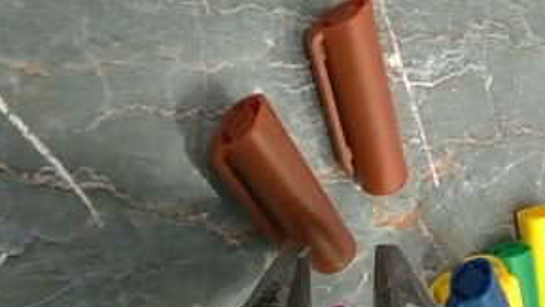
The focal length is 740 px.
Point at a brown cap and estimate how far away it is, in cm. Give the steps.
Pixel: (256, 156)
Edges: (251, 210), (311, 172)
Apparent span = sqrt((311 - 251)**2 + (210 - 172)**2) = 71 px
Physical span ~ 1.4 cm
Depth = focal length * physical span / apparent span = 740 * 1.4 / 71 = 14.6 cm
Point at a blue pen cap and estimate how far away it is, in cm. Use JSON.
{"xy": [479, 304], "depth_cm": 17.1}
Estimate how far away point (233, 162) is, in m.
0.14
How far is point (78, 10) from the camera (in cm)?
11.7
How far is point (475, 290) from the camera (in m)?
0.17
